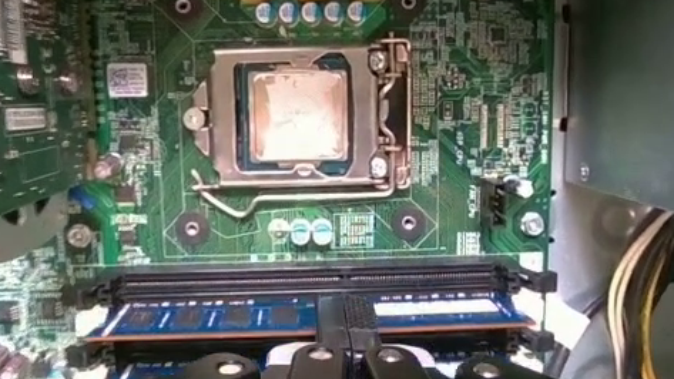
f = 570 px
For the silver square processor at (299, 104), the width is 1.3 inches.
